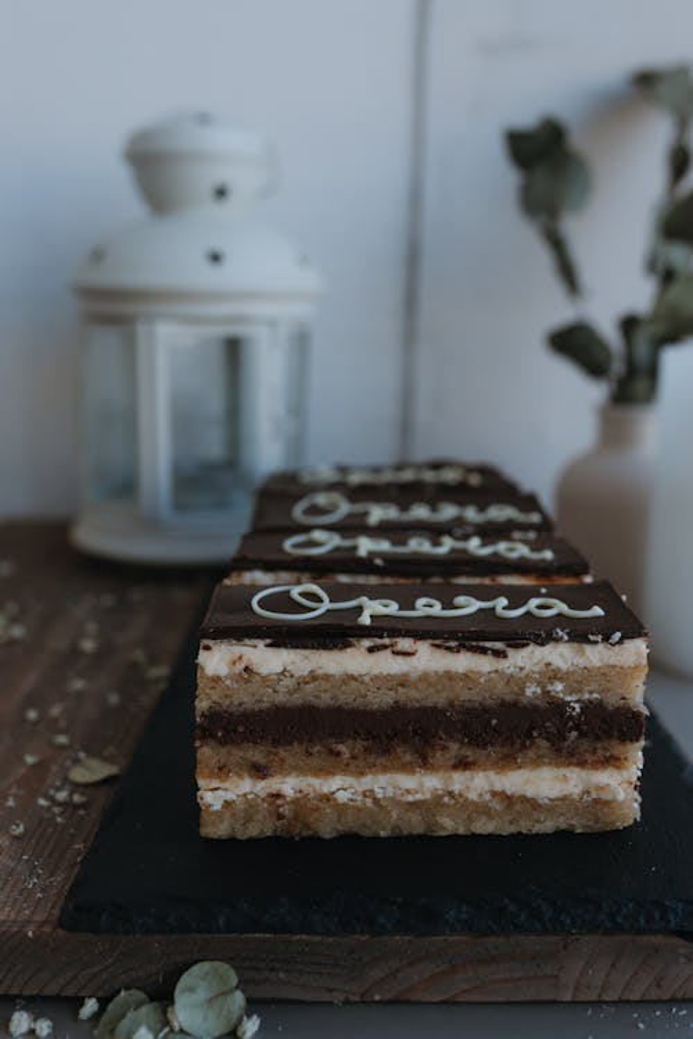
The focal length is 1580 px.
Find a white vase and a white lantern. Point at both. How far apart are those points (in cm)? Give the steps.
White vase: at (613, 498), depth ≈ 77.2 cm
White lantern: at (189, 351), depth ≈ 79.2 cm
Gap across the image ≈ 22.1 cm
Depth gap = 79.2 − 77.2 = 2.0 cm
Total distance = √(gap across the image² + depth gap²) = √(22.1² + 2.0²) = 22.2 cm
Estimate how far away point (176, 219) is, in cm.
77.8
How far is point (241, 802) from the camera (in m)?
0.528
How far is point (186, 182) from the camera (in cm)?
77.3
